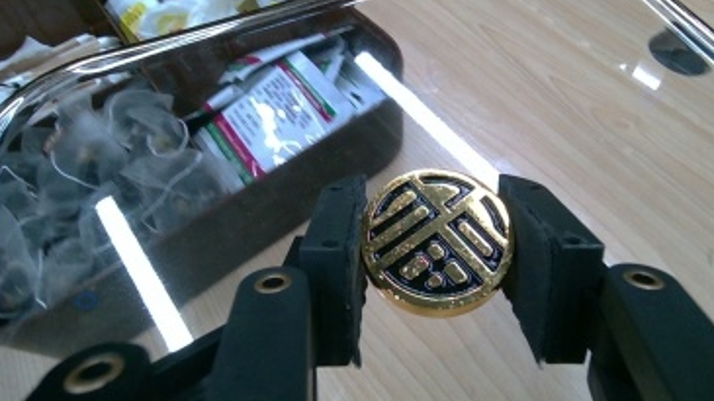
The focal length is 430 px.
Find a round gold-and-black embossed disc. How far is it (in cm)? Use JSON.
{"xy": [437, 239], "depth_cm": 8.7}
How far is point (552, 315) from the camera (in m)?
0.073
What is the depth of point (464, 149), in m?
0.288
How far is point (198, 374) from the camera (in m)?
0.062
